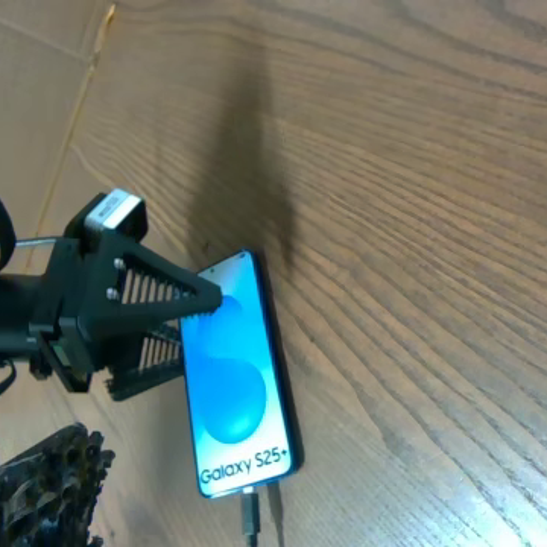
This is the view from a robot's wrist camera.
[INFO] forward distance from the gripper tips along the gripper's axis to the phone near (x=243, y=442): 16 centimeters.
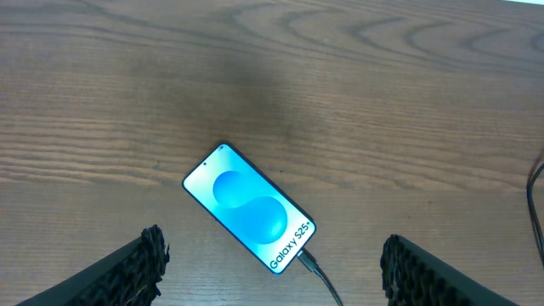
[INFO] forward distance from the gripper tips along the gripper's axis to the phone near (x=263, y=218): 19 centimeters.
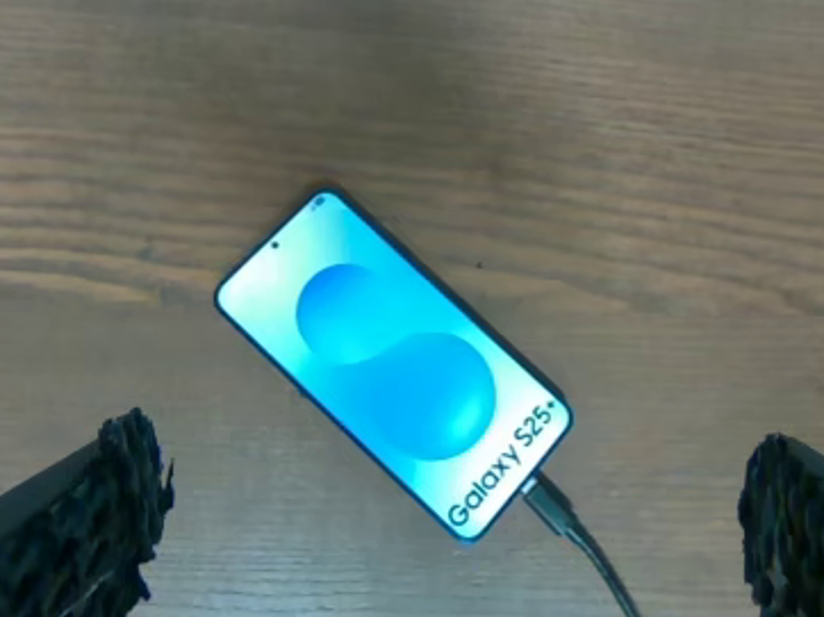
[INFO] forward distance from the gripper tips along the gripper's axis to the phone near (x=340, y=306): 21 centimeters.
